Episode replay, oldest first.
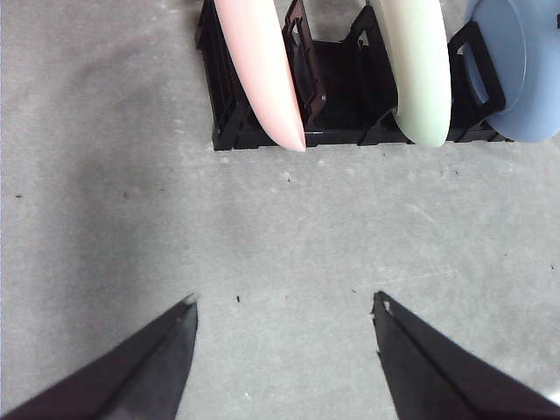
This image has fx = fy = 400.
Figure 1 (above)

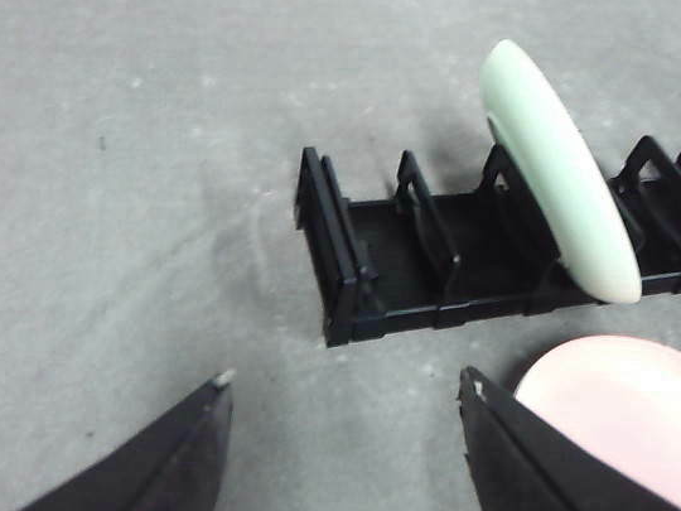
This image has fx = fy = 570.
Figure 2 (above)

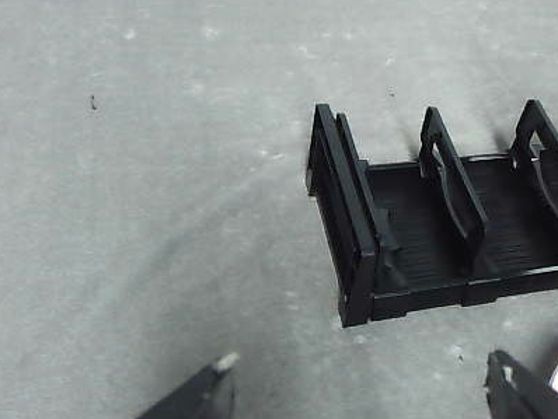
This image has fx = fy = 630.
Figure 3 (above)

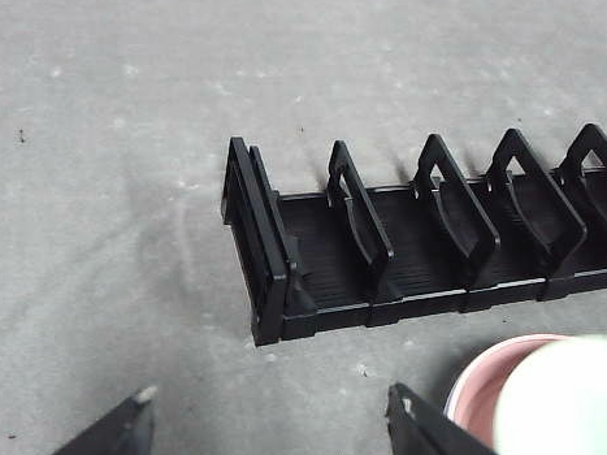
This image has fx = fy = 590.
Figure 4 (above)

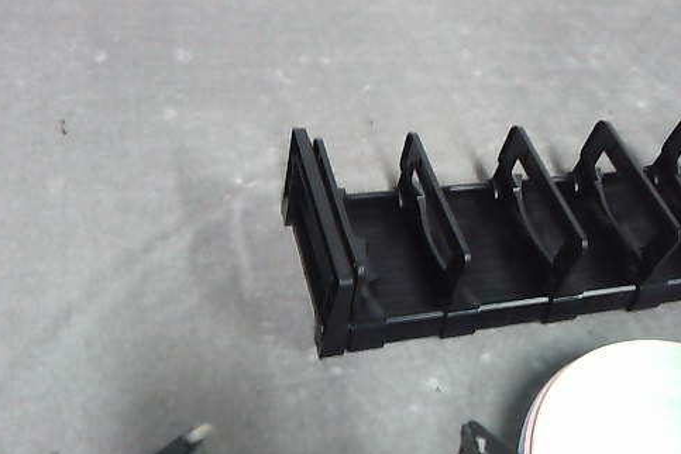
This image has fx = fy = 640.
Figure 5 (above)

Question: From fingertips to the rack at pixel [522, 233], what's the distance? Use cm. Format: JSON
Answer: {"answer_cm": 36}

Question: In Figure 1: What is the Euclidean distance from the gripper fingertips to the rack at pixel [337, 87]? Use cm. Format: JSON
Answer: {"answer_cm": 34}

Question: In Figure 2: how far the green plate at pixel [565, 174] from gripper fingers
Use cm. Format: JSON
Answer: {"answer_cm": 25}

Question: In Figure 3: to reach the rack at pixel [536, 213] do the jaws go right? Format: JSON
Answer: {"answer": true}

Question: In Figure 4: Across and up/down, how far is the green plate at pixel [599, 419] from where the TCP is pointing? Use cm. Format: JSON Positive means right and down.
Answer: {"right_cm": 22, "down_cm": 16}

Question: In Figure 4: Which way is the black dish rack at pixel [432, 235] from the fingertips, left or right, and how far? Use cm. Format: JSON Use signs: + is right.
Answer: {"right_cm": 12}

